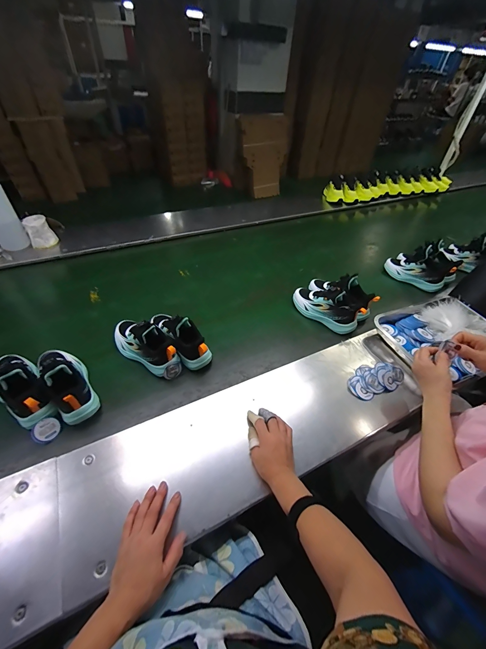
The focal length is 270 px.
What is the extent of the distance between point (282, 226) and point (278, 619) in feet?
4.113

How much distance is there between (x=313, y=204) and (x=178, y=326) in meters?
1.743

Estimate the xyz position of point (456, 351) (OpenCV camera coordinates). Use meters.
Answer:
(0.463, 0.059, 0.587)

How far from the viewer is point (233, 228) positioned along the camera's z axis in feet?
4.052

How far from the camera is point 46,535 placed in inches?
17.46

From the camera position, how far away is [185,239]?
116.7 cm

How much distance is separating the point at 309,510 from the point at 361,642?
20.2 cm

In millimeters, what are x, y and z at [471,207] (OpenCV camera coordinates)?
(1443, -736, 1706)

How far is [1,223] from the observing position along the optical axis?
973 mm

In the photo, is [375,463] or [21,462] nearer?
[21,462]

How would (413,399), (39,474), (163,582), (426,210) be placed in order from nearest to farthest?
(163,582), (39,474), (413,399), (426,210)

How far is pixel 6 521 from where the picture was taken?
451 millimetres

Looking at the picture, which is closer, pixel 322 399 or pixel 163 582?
pixel 163 582

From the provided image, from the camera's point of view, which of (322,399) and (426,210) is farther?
(426,210)

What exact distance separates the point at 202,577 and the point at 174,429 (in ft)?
0.795

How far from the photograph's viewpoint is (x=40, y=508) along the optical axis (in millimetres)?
464

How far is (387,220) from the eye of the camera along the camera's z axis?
155.5 centimetres

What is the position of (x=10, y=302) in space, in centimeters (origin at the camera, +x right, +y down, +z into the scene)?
(-72.4, -6.7, 84.3)

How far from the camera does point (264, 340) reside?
2.590 ft

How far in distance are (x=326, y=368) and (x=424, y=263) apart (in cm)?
58.9

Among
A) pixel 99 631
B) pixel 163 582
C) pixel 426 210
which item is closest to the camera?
pixel 99 631

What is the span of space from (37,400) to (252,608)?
0.506 meters

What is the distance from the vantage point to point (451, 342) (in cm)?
59.3
